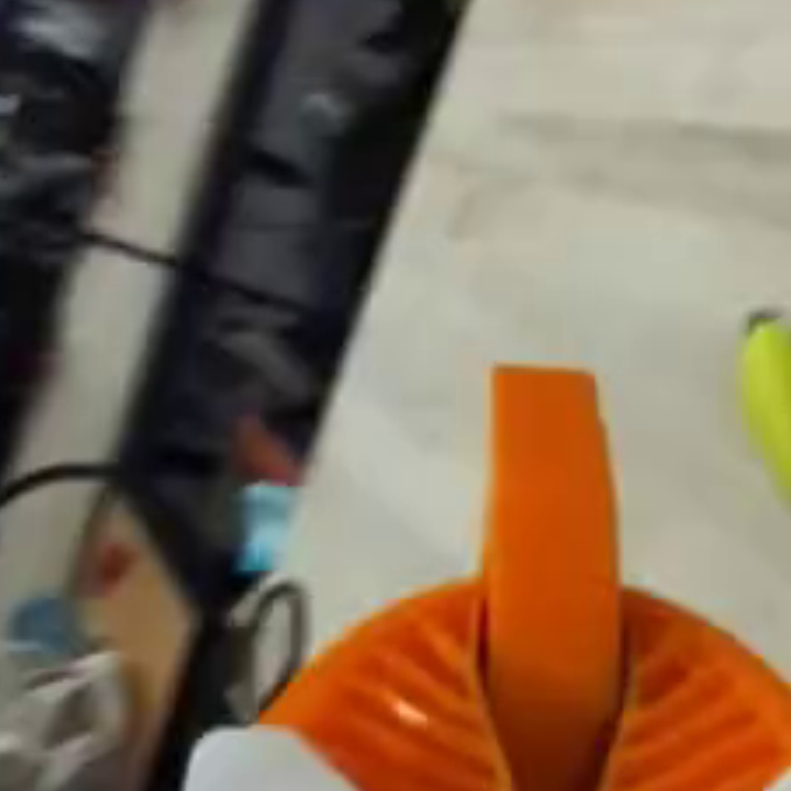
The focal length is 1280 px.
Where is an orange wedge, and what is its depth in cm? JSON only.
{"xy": [554, 558], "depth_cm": 18.0}
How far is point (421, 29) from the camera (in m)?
2.574
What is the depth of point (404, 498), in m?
0.830
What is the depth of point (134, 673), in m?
1.505
